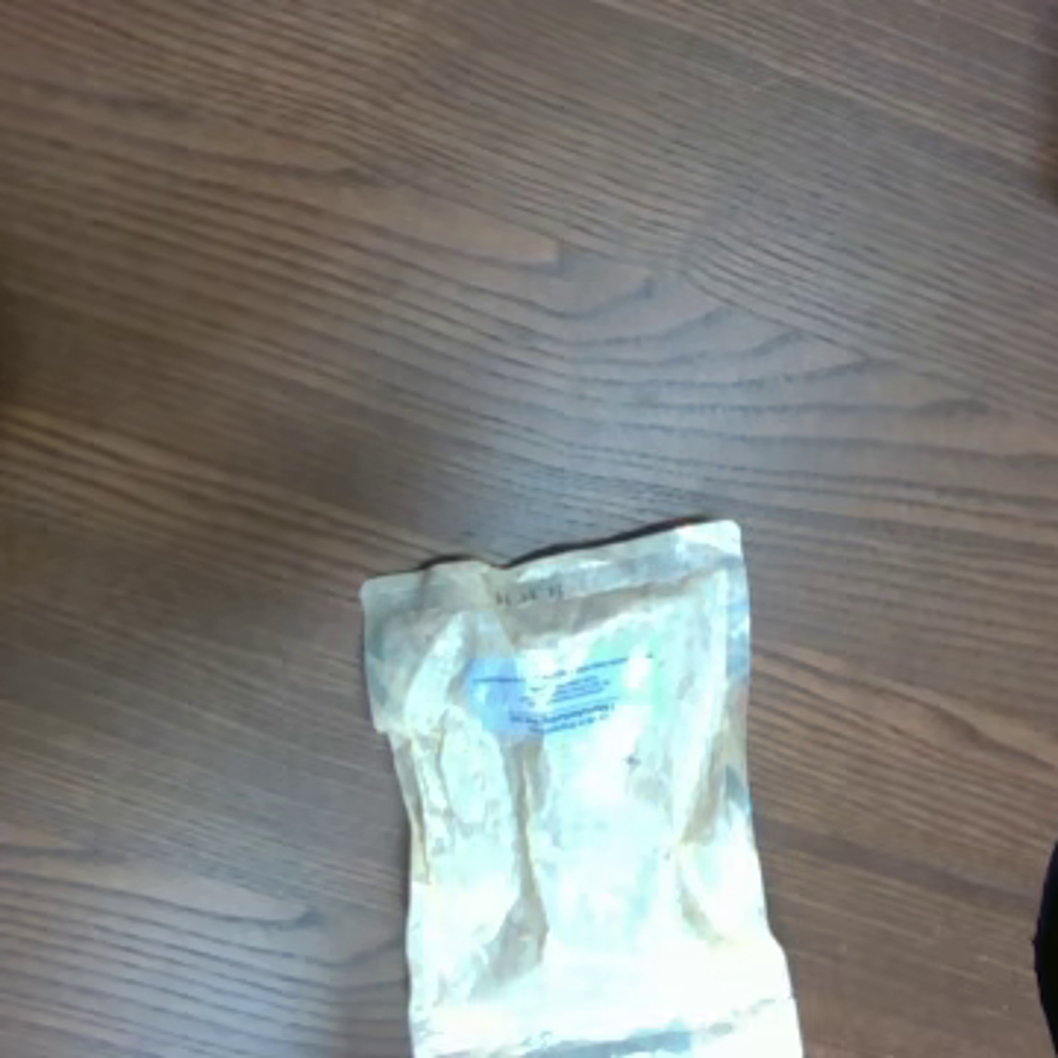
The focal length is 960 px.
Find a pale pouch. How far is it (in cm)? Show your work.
Location: (559, 665)
Endpoints: (412, 829), (748, 790)
Span in pixels = √((748 − 412)² + (829 − 790)²) = 338 px
True span ≈ 13.6 cm
Depth = focal length × true span ÷ span in pixels = 960 × 13.6 ÷ 338 = 38.6 cm
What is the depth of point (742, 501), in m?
0.384
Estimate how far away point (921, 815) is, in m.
0.408
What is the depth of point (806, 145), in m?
0.369
